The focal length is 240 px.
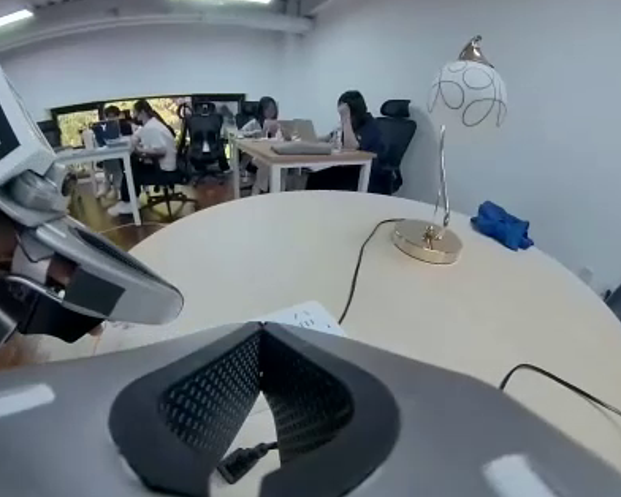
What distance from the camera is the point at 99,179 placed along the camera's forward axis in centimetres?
243.1

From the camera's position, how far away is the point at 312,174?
76.63 inches

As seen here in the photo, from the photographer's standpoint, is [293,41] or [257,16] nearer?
[257,16]

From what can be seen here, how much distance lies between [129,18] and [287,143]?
2.93 meters

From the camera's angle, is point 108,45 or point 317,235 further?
point 108,45

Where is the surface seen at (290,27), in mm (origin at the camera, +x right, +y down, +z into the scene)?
(-148, -2869, 2347)

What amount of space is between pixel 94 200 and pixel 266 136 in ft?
7.78

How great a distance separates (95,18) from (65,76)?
1.06 metres

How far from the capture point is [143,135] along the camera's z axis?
1659mm

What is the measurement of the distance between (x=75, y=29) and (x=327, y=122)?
3615 mm

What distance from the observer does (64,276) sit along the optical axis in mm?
85

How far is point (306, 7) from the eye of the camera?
221.4cm

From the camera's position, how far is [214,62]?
2.59m

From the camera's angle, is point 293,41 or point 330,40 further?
point 293,41

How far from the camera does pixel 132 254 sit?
36.0 centimetres

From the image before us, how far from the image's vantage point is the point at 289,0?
220.8 centimetres

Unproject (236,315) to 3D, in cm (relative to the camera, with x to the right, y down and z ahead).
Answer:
(-9.1, 8.8, 29.4)
